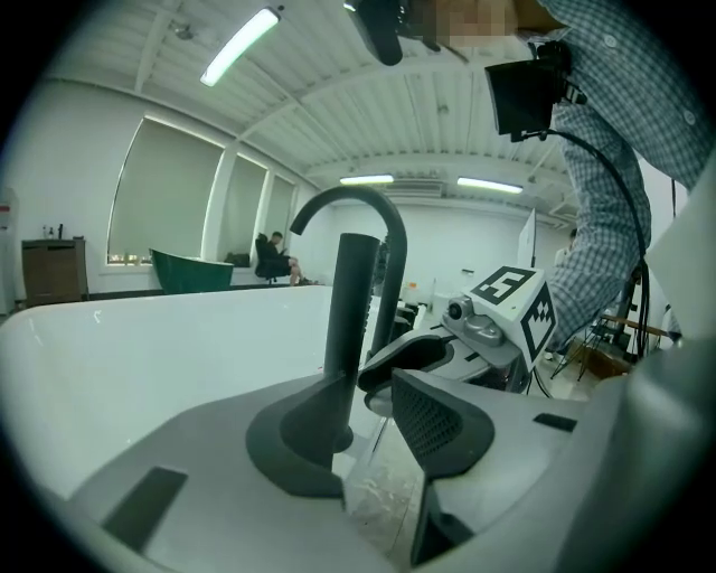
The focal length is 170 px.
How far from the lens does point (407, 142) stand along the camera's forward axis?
2.410m

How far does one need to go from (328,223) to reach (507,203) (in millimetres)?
5012

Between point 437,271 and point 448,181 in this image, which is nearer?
point 448,181

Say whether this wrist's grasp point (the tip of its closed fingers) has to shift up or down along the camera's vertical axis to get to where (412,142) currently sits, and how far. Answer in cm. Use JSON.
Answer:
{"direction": "up", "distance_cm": 255.9}

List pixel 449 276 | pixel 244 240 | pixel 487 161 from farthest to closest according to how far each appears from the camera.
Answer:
pixel 449 276
pixel 244 240
pixel 487 161

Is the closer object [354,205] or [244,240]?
[244,240]

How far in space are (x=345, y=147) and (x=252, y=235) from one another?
8.576 feet

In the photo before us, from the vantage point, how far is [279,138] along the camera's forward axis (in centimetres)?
244.2

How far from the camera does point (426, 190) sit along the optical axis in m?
3.515

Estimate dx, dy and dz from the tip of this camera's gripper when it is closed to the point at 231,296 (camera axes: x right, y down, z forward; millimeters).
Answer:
(-561, -7, 496)

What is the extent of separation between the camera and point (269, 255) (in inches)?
121.98

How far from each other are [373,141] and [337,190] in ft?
10.992

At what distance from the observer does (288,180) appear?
11.466ft

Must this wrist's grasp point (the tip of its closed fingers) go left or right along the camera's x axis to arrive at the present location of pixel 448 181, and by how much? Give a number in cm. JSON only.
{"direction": "right", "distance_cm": 181.8}

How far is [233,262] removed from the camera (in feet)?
9.374

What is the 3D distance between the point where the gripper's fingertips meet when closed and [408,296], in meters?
3.884

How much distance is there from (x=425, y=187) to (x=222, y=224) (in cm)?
436.5

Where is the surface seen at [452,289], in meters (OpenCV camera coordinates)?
(2.314, 0.112, 4.042)

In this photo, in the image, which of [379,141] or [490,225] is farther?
[490,225]

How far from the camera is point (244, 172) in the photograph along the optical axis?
8.476ft

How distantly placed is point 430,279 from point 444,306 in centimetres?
86.0

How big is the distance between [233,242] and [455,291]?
203.82 inches

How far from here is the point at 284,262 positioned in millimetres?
3174

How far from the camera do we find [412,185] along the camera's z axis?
3600mm

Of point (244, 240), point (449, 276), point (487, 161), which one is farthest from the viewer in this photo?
point (449, 276)

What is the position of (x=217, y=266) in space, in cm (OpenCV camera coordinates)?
(-217.8, -27.2, 207.7)

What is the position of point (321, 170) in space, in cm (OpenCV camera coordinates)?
(-94.2, -264.2, 340.6)
